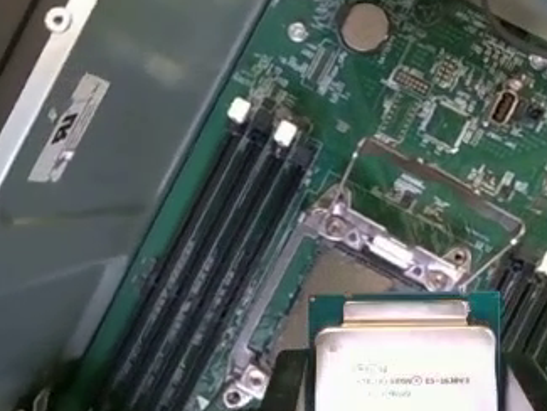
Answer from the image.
### What depth does the camera see pixel (236, 95) at in cm?
28.3cm

### how far pixel (172, 93) from pixel (96, 204)
Answer in cm.
4.6cm

### need distance pixel (236, 95) to pixel (374, 362)
Answer in cm.
16.8cm

